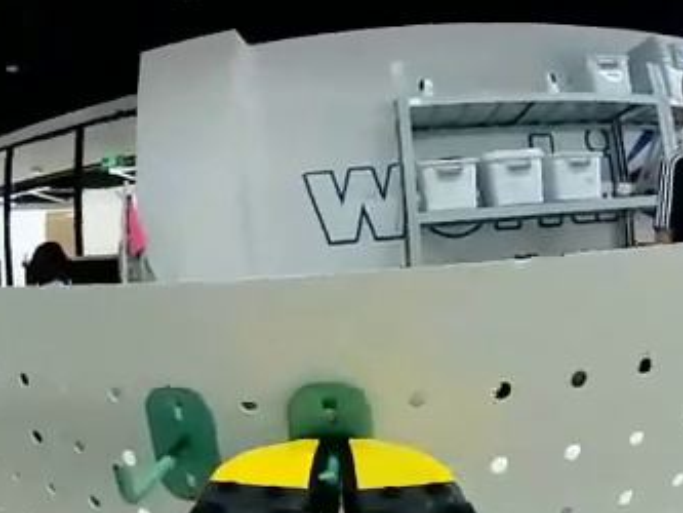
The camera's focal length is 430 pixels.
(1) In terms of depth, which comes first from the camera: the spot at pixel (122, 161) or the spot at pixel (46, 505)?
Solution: Closer: the spot at pixel (46, 505)
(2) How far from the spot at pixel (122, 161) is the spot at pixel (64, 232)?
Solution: It comes to 0.92 metres.
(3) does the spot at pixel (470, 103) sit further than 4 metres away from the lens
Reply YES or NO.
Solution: NO.
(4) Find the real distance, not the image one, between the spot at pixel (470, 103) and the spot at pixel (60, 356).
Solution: Approximately 2.21 metres.
